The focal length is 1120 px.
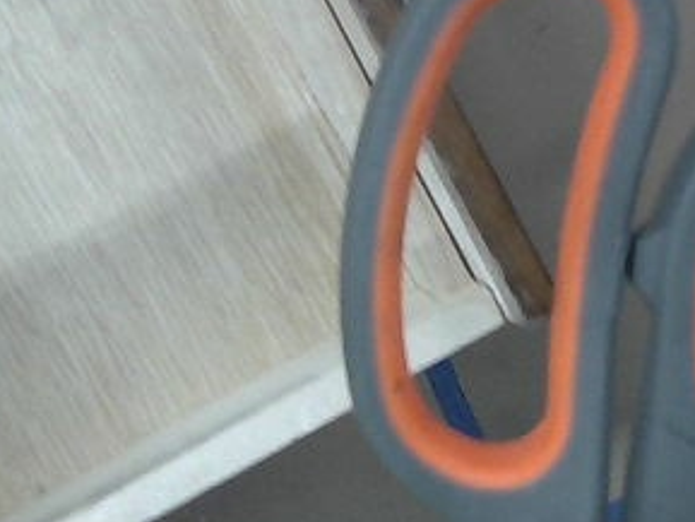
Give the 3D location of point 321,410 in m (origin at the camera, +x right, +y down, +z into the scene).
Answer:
(-0.006, 0.033, 0.248)

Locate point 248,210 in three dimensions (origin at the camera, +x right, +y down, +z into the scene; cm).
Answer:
(-2.5, -1.3, 29.2)

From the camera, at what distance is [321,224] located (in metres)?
0.292

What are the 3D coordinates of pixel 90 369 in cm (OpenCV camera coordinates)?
(-6.4, 2.7, 29.3)

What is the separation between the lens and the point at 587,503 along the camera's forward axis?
0.135 meters

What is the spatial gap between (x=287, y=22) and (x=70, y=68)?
0.054 metres

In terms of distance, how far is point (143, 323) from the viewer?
11.53 inches

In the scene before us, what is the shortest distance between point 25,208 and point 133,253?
0.028 meters

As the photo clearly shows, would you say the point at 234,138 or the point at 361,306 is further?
the point at 234,138

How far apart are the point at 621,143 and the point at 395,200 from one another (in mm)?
30

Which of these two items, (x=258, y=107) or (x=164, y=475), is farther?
(x=258, y=107)

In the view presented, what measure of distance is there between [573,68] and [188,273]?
17.5 centimetres

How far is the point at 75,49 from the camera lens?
0.288 meters

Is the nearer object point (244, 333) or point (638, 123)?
point (638, 123)

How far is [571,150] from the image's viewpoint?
0.399 meters

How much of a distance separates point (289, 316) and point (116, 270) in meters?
0.044

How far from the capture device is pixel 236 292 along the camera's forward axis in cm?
29.3

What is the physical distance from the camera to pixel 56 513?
255 millimetres

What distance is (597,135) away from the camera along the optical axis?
0.429 feet

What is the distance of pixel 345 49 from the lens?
0.879 ft

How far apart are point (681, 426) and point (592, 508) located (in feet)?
0.050

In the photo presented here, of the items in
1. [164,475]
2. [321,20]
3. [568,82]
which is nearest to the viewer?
[164,475]

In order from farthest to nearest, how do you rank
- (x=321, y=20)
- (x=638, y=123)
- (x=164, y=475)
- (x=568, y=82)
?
(x=568, y=82) > (x=321, y=20) > (x=164, y=475) > (x=638, y=123)
